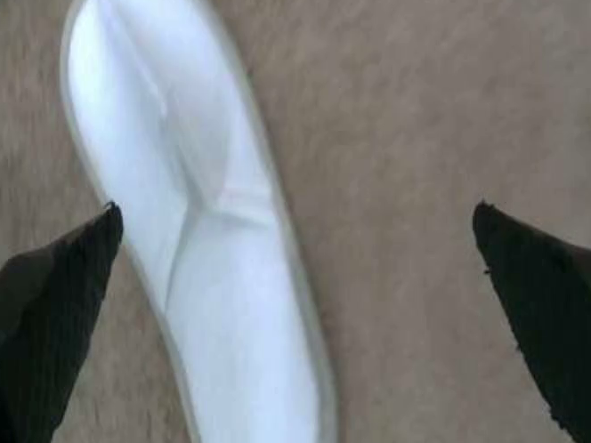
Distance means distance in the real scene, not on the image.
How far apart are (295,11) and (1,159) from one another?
0.678 ft

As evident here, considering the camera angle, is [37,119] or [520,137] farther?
[37,119]

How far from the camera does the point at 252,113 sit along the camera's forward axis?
0.24 meters

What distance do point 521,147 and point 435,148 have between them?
0.137 ft

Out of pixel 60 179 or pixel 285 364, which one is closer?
pixel 285 364

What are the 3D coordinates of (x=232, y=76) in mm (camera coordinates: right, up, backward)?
(-35, 61, -239)

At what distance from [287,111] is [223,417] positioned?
5.17 inches

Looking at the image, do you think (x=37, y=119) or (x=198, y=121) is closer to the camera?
(x=198, y=121)

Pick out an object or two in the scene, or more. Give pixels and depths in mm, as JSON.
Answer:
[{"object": "slipper", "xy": [211, 259], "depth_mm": 222}]

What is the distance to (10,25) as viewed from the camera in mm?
281

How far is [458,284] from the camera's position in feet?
0.74

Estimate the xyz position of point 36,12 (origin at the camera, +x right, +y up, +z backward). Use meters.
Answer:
(-0.176, 0.107, -0.278)

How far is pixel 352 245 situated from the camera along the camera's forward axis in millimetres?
234

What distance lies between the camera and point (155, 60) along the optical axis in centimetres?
22.9

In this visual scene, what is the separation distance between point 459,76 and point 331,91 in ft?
0.22

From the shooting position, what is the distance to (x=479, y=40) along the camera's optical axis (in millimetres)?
236

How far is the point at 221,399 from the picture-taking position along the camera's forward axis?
0.22 meters

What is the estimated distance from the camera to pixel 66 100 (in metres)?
0.27
